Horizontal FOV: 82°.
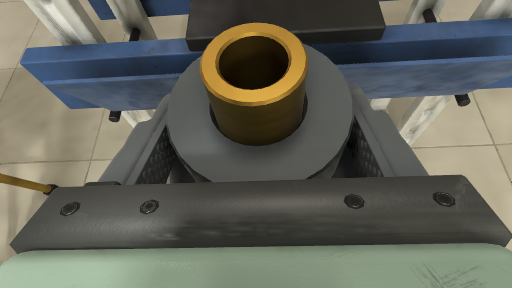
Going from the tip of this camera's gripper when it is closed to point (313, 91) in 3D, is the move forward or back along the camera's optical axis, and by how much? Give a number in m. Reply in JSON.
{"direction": "back", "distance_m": 0.031}

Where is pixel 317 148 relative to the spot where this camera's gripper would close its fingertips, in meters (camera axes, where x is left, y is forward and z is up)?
(-0.022, -0.044, -0.023)

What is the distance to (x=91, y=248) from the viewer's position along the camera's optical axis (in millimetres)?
67

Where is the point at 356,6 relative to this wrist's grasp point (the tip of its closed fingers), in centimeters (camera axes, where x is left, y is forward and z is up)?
(-13.0, 22.8, 16.1)

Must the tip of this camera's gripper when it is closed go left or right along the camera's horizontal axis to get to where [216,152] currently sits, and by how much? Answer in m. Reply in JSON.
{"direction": "left", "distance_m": 0.019}

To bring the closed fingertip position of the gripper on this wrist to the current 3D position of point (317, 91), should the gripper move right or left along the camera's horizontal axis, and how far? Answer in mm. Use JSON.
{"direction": "right", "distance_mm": 25}

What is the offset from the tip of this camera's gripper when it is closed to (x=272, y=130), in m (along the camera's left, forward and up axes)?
(-0.004, -0.047, -0.016)

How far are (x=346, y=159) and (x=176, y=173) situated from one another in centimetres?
9.3

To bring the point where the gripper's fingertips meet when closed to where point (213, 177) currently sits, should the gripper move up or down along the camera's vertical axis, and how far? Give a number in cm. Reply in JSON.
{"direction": "down", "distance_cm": 3.5}

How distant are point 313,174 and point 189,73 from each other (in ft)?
0.250

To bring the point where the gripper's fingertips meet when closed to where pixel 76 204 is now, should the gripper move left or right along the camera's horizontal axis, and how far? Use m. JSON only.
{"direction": "left", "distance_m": 0.049}

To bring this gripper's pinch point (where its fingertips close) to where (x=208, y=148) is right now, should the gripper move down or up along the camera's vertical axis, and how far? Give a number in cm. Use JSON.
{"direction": "down", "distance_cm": 2.3}

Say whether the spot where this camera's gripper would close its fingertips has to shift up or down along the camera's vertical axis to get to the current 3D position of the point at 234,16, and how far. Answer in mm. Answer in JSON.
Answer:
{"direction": "up", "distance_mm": 151}

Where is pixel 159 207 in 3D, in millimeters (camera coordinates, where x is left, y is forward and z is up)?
(24, 73, -16)

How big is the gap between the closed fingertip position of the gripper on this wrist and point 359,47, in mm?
296

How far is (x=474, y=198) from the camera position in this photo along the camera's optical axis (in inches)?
2.71

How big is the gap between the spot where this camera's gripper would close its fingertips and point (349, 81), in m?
0.265

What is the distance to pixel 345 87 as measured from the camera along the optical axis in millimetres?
131

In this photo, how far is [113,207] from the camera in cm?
7.5
